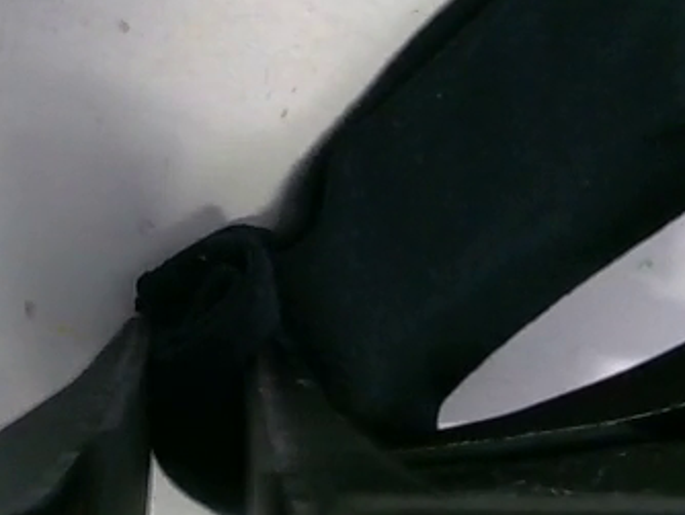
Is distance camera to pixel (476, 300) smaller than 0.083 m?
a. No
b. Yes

a

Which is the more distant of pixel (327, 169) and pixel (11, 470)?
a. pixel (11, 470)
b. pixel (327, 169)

b

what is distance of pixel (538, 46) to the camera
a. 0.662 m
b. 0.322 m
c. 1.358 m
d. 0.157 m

d

